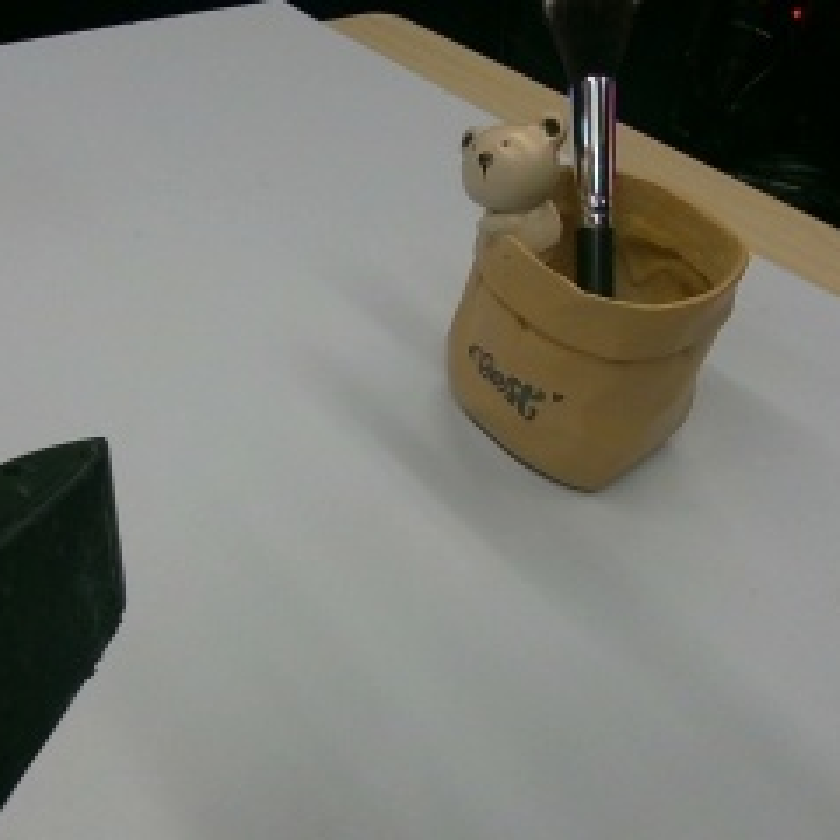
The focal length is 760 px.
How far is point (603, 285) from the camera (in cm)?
23.4
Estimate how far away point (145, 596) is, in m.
0.215
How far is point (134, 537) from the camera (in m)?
0.229
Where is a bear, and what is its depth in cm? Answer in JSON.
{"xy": [509, 166], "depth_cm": 20.3}
